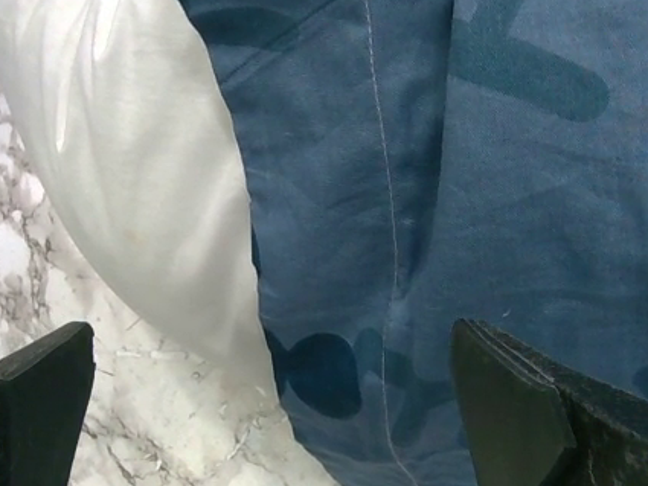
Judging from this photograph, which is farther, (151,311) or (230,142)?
(151,311)

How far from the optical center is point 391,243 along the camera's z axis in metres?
0.169

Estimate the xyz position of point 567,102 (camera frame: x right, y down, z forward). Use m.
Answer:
(0.053, -0.030, 0.133)

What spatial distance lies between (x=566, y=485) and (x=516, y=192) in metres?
0.073

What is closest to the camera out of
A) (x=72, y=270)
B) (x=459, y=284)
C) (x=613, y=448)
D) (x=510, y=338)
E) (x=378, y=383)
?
(x=613, y=448)

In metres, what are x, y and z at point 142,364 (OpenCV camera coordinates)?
(-0.122, 0.082, 0.396)

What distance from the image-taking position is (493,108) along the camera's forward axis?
0.449 ft

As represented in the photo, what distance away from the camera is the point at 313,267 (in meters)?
0.179

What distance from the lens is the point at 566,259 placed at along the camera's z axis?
14.8 centimetres

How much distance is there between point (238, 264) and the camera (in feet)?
0.676

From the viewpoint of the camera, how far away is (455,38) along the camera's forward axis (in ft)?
0.440

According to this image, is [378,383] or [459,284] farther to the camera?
[378,383]

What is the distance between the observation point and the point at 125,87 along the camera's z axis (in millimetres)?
192

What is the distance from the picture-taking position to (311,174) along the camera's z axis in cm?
16.4

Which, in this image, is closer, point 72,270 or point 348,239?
point 348,239

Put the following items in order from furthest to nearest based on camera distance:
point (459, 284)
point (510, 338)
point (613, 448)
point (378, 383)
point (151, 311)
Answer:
1. point (151, 311)
2. point (378, 383)
3. point (459, 284)
4. point (510, 338)
5. point (613, 448)

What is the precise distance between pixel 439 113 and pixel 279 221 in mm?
55

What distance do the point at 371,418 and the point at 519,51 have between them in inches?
5.08

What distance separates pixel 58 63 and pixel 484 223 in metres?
0.166

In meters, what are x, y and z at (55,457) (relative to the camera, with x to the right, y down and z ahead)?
(-0.055, 0.044, 0.119)

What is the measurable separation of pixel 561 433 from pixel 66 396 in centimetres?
9.8

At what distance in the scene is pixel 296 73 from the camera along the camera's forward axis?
15.2cm
